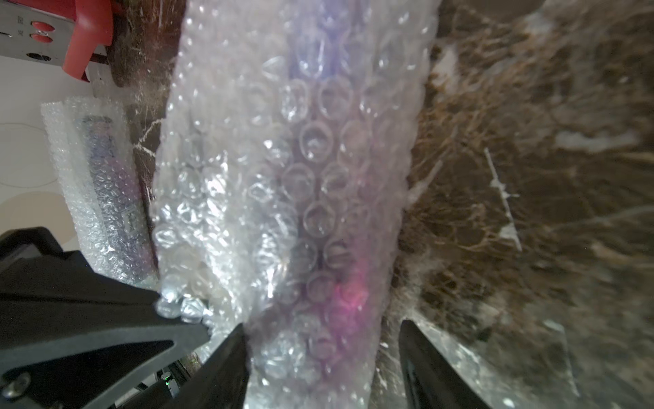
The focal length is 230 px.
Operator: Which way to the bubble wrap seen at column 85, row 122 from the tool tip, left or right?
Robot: Left.
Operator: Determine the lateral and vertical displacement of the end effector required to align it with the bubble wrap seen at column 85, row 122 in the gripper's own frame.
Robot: Left by 27.9 centimetres, then up by 4.8 centimetres.
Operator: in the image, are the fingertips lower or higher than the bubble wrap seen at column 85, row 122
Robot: Lower.
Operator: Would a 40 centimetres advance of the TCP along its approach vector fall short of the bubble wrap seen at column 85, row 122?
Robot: No.
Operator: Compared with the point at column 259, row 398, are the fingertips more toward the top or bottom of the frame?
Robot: Top.
